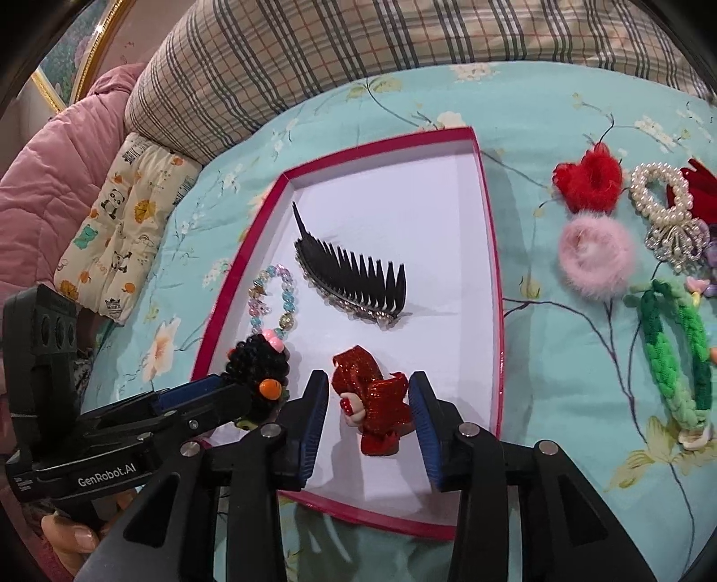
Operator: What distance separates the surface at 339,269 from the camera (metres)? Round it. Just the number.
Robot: 0.17
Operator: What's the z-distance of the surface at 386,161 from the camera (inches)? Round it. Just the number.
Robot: 10
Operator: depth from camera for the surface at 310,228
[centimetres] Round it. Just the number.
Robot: 25
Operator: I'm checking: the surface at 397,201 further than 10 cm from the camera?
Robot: yep
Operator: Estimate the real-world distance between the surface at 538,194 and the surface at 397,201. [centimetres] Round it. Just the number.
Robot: 11
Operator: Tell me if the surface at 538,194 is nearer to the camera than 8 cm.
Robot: nope
